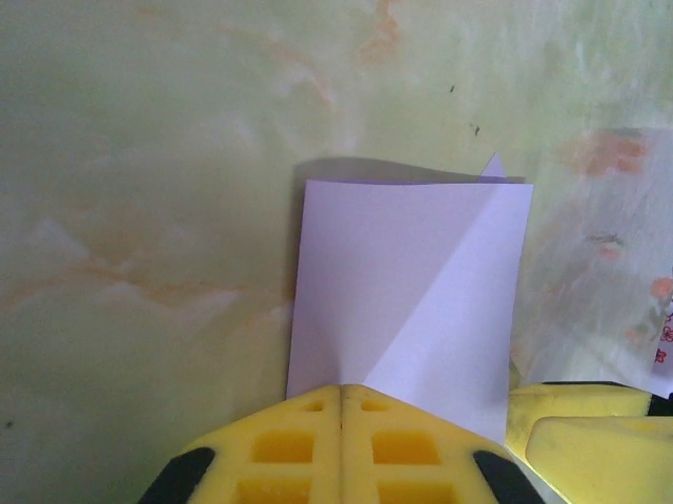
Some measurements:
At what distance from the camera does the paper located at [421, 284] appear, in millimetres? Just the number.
109

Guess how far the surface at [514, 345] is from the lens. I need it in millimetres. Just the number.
166

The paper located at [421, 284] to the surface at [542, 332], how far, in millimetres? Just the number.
109

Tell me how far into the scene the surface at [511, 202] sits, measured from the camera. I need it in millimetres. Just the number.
134

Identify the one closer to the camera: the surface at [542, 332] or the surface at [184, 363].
surface at [184, 363]

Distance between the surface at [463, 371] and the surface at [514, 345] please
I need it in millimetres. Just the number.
43

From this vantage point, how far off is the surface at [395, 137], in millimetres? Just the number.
90

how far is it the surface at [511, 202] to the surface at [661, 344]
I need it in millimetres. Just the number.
584

